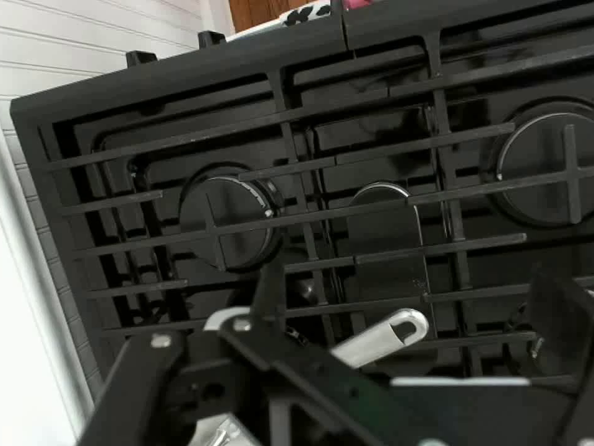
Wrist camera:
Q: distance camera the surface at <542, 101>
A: Somewhere near 39.0 centimeters.
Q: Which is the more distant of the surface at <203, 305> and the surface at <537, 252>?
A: The surface at <203, 305> lies farther out.
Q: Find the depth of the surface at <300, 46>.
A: Close to 42.0 centimeters.
